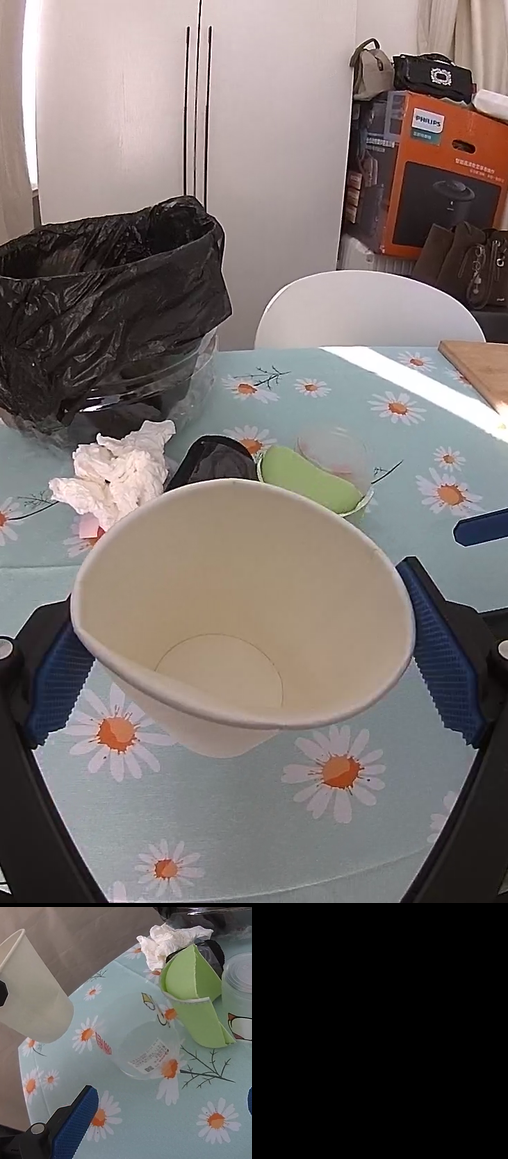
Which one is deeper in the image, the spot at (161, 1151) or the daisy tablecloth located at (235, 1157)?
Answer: Farther: the spot at (161, 1151)
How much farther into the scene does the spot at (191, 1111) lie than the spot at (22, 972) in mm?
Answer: Close to 42mm.
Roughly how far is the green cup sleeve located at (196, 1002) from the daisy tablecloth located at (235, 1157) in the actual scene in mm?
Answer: ~132mm
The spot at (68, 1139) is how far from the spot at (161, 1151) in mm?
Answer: My estimate is 114mm.
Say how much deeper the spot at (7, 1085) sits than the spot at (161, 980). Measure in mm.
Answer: Approximately 490mm.
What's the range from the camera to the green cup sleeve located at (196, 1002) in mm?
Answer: 131mm, roughly.
